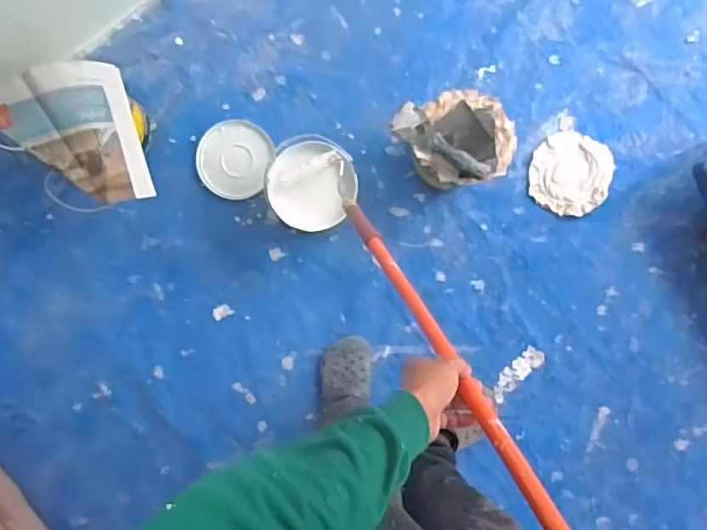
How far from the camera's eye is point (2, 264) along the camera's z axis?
52.12 inches

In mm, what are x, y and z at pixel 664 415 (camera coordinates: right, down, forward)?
(702, 341, 1329)

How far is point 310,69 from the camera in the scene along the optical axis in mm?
1314

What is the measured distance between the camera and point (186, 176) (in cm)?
130.9

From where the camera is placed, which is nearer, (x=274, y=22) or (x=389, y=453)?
(x=389, y=453)

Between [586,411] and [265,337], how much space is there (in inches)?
28.87

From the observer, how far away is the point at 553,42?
131.8cm

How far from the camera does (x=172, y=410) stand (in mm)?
1337

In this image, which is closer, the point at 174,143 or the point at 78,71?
the point at 78,71

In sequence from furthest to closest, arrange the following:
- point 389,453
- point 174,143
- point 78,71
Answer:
point 174,143, point 78,71, point 389,453

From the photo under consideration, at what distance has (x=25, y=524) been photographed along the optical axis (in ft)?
4.182

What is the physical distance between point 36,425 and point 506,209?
3.791ft

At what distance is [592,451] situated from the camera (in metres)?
1.337

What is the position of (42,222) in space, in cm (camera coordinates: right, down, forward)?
(-70.1, -9.5, 132.3)

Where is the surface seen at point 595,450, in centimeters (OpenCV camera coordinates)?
(55.2, 42.4, 134.2)

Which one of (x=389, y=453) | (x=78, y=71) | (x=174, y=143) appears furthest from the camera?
(x=174, y=143)

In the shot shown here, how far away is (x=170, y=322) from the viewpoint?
4.345ft

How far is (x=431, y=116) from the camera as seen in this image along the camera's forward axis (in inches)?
43.97

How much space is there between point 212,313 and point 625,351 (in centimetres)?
93.7

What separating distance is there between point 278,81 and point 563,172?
666mm

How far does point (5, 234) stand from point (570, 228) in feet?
4.152

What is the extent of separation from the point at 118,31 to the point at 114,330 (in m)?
0.666
